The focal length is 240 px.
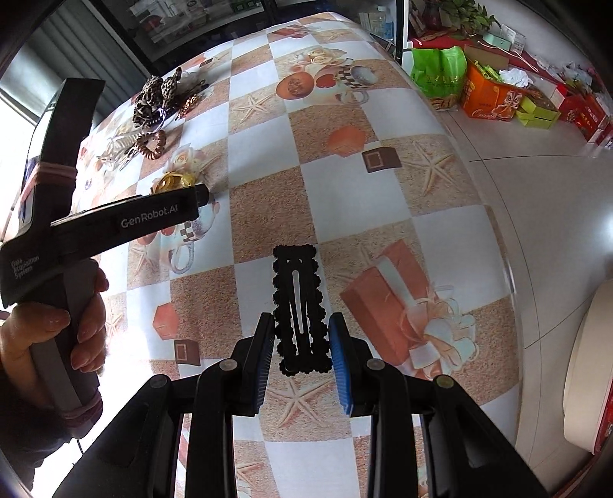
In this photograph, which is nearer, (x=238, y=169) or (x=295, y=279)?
(x=295, y=279)

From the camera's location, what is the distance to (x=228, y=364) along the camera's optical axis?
0.077 metres

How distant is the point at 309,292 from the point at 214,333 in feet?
0.268

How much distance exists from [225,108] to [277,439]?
31.9 cm

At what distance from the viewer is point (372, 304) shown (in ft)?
0.450

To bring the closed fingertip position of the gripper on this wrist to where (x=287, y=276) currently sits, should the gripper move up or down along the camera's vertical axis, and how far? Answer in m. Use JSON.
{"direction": "up", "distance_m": 0.028}

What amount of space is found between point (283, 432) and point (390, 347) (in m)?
0.093

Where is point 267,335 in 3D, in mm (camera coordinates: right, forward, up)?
(-15, 102, -34)

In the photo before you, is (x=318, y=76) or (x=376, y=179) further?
(x=318, y=76)

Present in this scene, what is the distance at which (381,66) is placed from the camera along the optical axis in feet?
0.580

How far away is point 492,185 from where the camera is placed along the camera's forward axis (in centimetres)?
66.0

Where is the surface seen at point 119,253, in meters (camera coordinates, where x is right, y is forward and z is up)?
(-0.196, 0.201, 0.009)

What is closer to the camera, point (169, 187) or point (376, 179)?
point (376, 179)

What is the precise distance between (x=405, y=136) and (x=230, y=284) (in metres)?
0.174

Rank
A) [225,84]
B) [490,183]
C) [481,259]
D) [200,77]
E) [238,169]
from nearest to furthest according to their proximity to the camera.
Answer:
[481,259] → [238,169] → [225,84] → [200,77] → [490,183]

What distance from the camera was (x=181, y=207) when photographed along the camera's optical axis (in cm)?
12.5

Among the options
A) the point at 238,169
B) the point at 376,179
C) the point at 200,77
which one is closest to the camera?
the point at 376,179

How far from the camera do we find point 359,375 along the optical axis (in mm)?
75

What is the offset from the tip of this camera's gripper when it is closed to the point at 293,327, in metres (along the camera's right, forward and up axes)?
(-0.005, -0.005, 0.001)

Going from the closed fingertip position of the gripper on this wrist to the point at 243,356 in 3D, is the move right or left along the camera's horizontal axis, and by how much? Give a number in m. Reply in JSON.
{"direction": "left", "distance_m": 0.024}

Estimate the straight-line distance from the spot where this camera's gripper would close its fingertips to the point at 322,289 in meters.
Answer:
0.030

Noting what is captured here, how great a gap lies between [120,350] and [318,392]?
0.197 m

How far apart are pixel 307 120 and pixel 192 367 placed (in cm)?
22.7

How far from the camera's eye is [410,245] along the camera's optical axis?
0.446 feet

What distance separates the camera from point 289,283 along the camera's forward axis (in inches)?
5.09

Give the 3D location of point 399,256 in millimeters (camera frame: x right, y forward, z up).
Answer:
(61, 137, 3)

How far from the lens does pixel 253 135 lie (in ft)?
0.635
